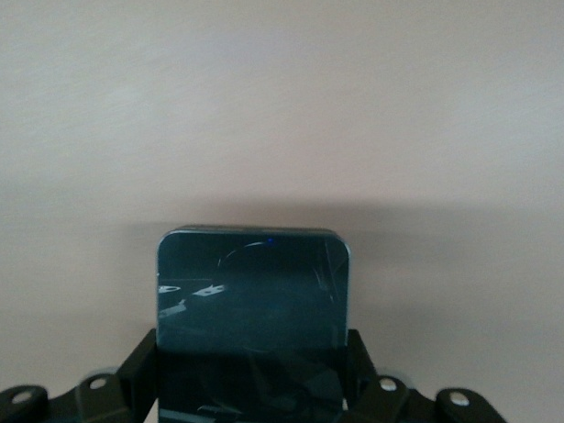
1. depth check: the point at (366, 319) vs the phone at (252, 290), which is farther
point at (366, 319)
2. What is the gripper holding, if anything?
A dark, glossy, phone-like object
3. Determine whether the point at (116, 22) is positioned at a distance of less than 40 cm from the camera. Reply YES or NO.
YES
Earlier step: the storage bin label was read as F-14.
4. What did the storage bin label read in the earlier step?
The storage bin label read F-14.
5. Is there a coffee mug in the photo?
No, there isn't.
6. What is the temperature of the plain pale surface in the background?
I can't tell its temperature from a photo.
